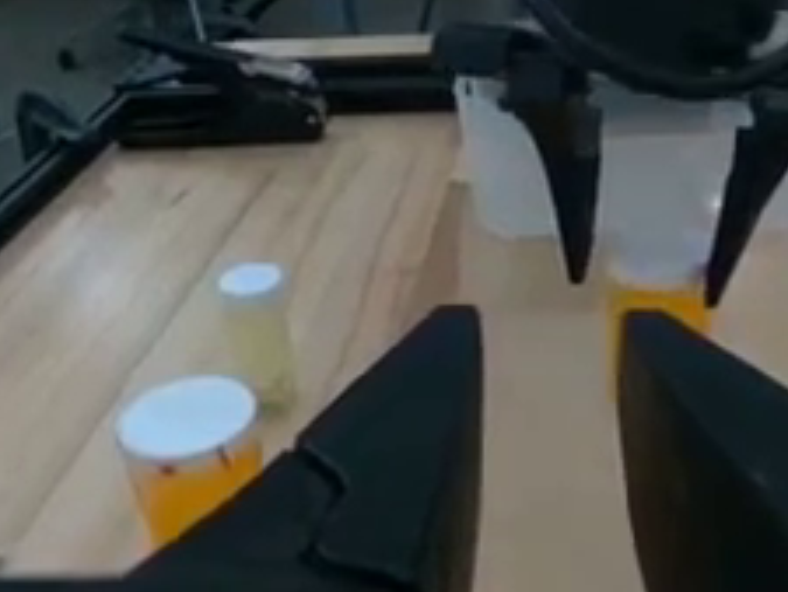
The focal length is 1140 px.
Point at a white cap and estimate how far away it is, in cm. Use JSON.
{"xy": [190, 415], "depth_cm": 36.2}
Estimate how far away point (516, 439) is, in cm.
44.7
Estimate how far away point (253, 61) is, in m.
0.755
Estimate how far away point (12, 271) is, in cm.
61.1
